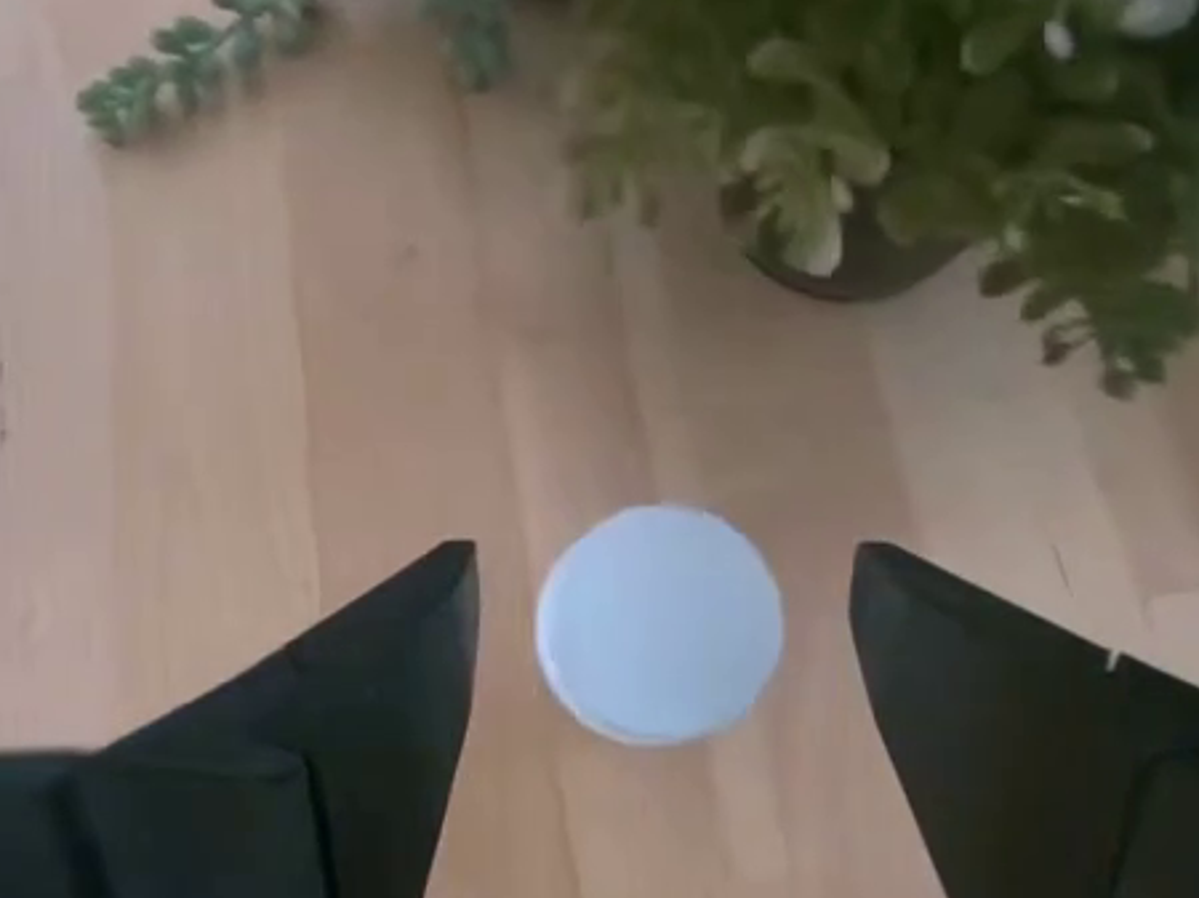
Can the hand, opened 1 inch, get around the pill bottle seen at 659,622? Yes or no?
No.
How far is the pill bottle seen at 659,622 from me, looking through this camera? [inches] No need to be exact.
5
